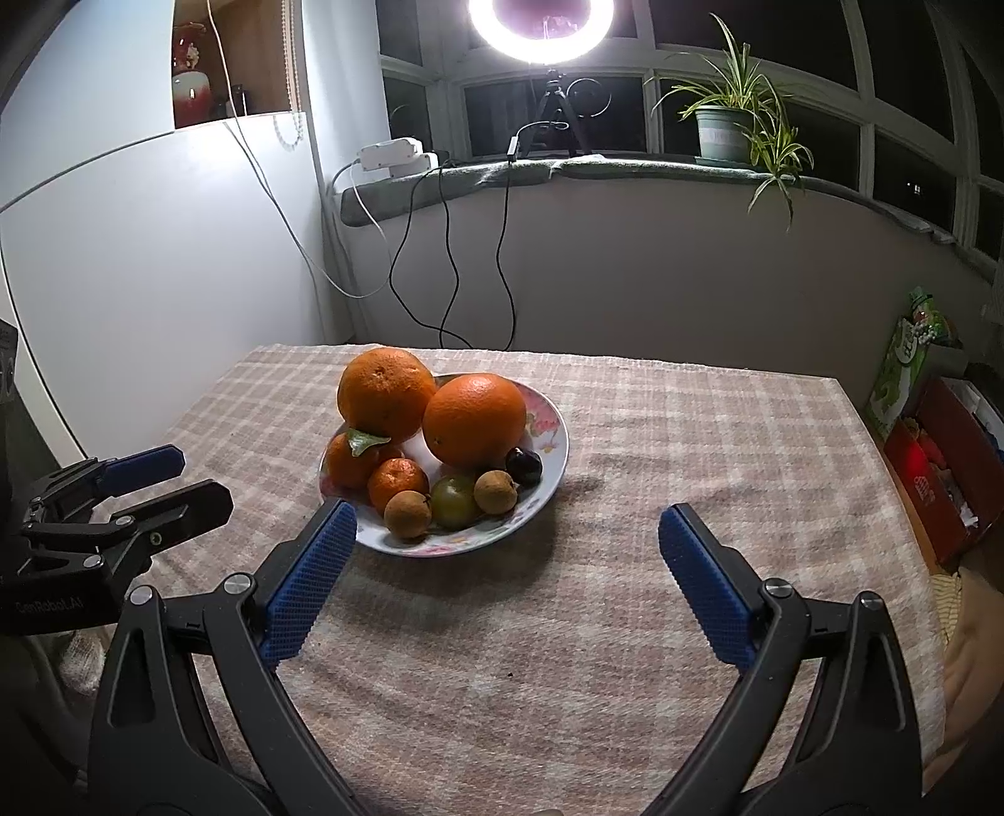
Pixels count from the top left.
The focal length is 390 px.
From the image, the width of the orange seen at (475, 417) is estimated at seven centimetres.
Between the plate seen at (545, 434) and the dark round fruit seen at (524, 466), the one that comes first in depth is the dark round fruit.
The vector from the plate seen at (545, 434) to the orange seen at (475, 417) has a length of six centimetres.
